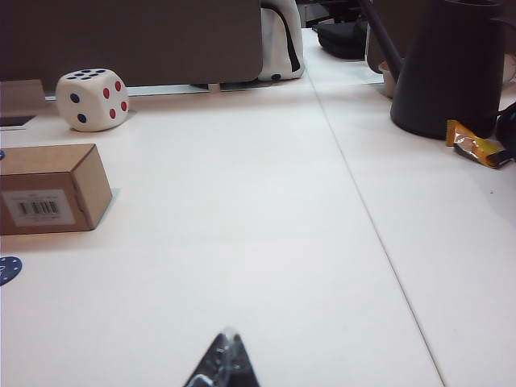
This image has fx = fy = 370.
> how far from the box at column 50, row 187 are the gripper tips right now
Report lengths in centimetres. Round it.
31 cm
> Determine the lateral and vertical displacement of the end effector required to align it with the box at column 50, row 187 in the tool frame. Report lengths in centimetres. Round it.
left: 19 cm; down: 9 cm
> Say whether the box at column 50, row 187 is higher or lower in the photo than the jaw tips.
higher
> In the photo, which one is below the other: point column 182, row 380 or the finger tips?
point column 182, row 380
